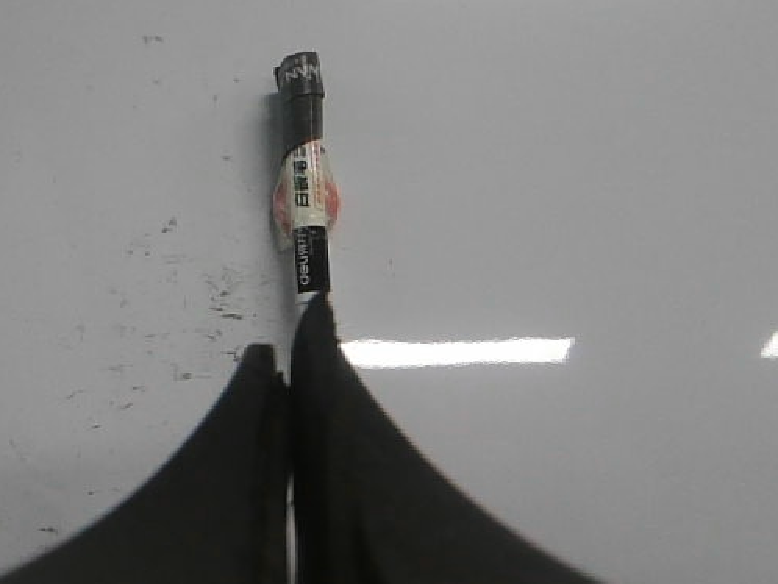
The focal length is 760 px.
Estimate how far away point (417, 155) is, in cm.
35.9
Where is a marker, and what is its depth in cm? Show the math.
Pixel: (306, 202)
Edges: (278, 178), (331, 178)
Span in pixels = 331 - 278 = 53 px
Real span ≈ 2.3 cm
Distance = focal length × real span / span in pixels = 760 × 2.3 / 53 = 33.0 cm
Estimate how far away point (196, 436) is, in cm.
9.3
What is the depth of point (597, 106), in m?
0.367
